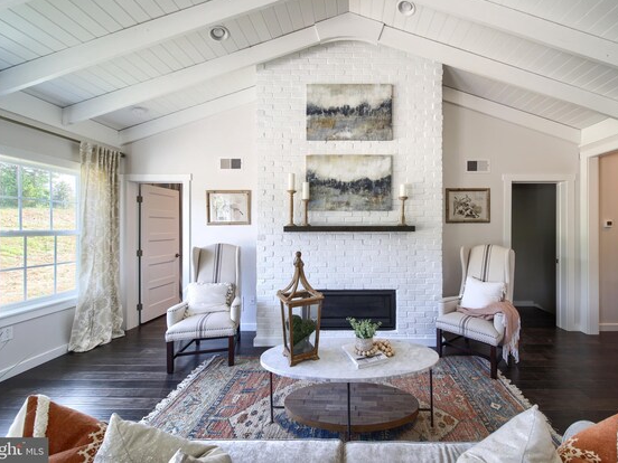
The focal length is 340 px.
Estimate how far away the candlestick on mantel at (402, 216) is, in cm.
379.3
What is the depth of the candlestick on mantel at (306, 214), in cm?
382.6
